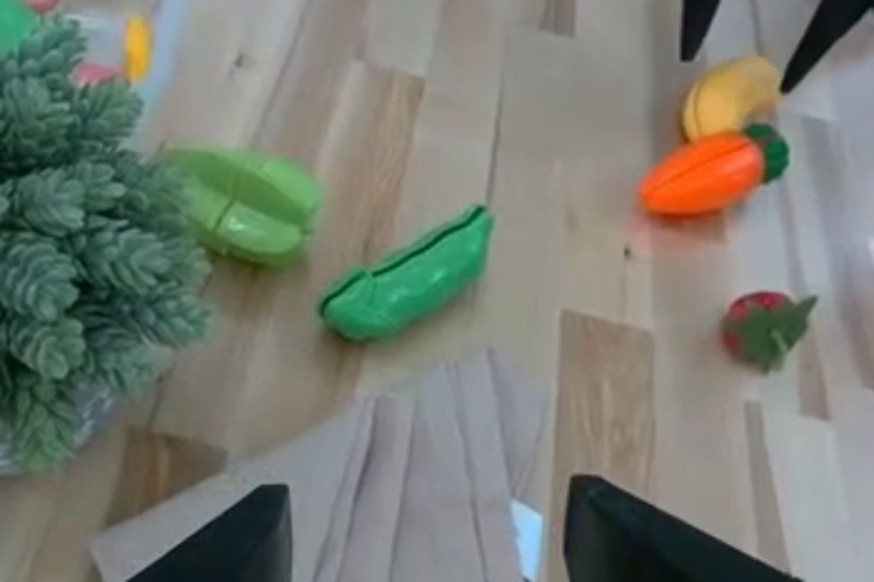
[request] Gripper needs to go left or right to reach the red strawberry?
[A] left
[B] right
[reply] B
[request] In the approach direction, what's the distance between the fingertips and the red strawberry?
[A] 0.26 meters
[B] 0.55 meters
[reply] A
